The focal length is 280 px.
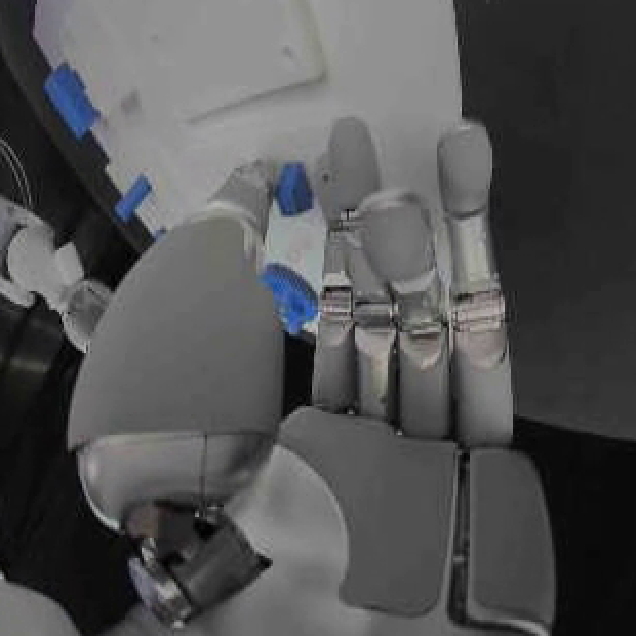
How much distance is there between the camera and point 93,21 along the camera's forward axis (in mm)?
101

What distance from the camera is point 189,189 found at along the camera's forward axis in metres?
0.207

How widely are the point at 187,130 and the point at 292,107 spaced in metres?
0.092

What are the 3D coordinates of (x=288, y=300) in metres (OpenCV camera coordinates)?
(-0.026, -0.012, 0.237)

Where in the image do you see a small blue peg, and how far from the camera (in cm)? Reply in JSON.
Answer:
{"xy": [292, 191], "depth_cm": 12.1}

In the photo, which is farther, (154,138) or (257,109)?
(154,138)

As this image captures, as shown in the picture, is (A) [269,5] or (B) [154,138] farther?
(B) [154,138]

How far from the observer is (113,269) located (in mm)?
1019

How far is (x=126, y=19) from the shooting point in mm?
96

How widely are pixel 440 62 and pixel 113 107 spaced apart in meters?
0.208

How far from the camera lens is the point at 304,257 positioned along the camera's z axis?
205 mm

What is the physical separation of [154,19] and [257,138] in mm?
78

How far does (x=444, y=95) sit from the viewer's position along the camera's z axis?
0.256 ft

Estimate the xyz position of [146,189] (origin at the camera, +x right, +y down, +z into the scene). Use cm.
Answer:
(-16.2, -9.1, 21.7)

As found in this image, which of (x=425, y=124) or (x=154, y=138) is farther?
(x=154, y=138)

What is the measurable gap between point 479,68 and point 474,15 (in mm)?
16

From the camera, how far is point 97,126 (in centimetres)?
22.0

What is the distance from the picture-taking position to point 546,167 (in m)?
0.080
